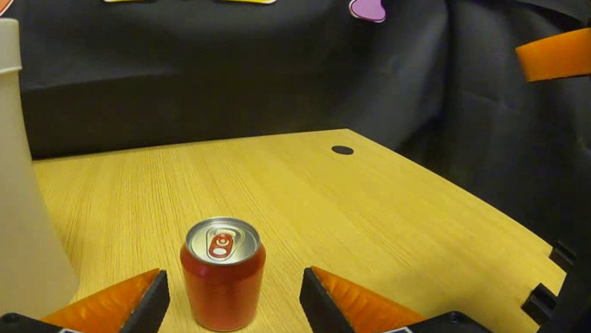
How far does the wooden table at <346, 209> lie from the point of view of this shot? Tell me briefly. Estimated at 404 millimetres.
the spot at pixel <48, 139> vs the red pop can at <223, 273>, which is further away
Tell me briefly. The spot at pixel <48, 139>.
What is the direct line distance between the wooden table at <346, 209> and the red pop can at <223, 273>? Tell me briefly. Straight line: 277 millimetres.
